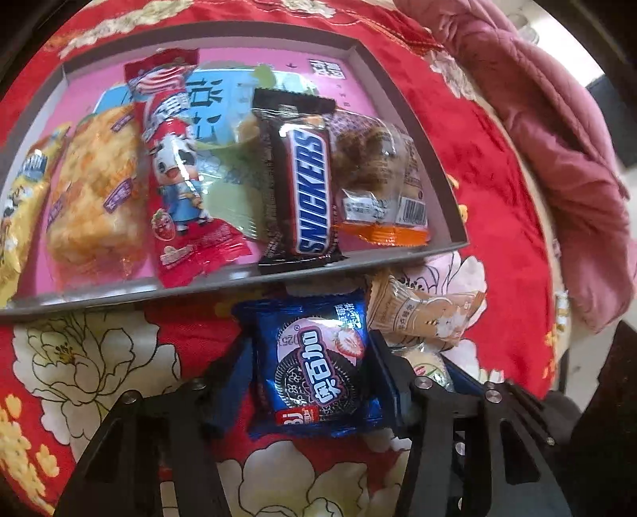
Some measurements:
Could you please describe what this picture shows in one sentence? A black gripper is around a small blue snack packet on a red floral cloth, in front of a grey-rimmed tray holding several other packaged snacks.
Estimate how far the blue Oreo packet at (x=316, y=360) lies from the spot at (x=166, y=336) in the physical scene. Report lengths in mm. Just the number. 67
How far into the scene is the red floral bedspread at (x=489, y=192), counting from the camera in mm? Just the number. 219
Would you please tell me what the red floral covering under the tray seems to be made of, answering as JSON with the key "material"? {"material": "fabric"}
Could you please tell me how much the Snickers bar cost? Sorry, the photo can't tell me that.
